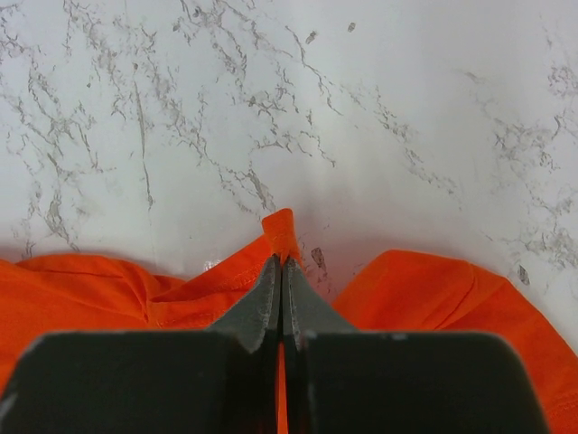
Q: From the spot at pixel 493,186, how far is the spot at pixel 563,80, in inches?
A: 3.0 in
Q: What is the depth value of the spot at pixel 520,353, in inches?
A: 8.2 in
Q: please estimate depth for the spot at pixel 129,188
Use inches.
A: 9.6 in
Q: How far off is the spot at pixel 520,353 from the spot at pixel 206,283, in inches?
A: 7.7 in
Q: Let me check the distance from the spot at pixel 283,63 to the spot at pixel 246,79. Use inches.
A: 1.0 in
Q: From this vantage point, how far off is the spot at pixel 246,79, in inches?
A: 9.3 in
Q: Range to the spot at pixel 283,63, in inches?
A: 9.2 in
